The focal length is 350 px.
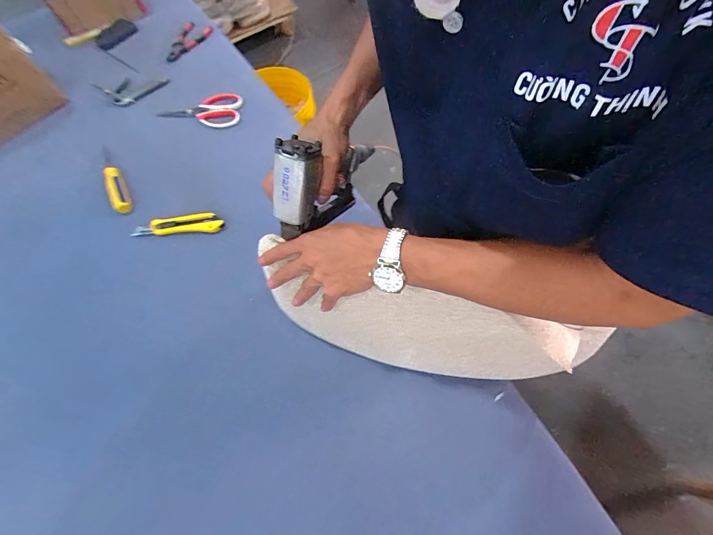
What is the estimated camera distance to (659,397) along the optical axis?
122.5 cm

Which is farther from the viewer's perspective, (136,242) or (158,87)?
(136,242)

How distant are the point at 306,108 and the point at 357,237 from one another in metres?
1.19

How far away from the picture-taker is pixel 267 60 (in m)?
1.96

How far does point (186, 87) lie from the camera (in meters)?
0.86

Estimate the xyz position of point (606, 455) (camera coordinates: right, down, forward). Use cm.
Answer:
(84.8, 63.6, 117.4)

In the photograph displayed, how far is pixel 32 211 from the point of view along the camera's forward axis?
0.72m

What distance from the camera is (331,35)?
2.12 meters

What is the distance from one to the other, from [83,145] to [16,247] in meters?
0.28

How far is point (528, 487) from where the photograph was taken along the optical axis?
18.87 inches

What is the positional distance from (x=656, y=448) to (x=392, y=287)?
55.12 inches

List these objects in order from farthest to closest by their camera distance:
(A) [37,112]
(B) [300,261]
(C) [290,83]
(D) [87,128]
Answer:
1. (C) [290,83]
2. (D) [87,128]
3. (A) [37,112]
4. (B) [300,261]

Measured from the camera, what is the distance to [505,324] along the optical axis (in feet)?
1.28

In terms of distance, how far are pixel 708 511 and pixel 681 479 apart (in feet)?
0.29

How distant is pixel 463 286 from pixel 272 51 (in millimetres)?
2144

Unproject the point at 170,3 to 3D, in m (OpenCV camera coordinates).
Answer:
(-0.539, -0.764, 1.002)

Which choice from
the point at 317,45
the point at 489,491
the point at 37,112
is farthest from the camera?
the point at 317,45

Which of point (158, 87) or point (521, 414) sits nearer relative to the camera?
point (521, 414)

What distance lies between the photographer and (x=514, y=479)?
0.48 metres

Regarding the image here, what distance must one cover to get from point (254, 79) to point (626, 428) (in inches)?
65.91

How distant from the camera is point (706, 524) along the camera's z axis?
1.04 meters

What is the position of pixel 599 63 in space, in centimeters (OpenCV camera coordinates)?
(11.4, -9.6, 16.2)

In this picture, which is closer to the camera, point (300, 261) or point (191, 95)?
point (300, 261)
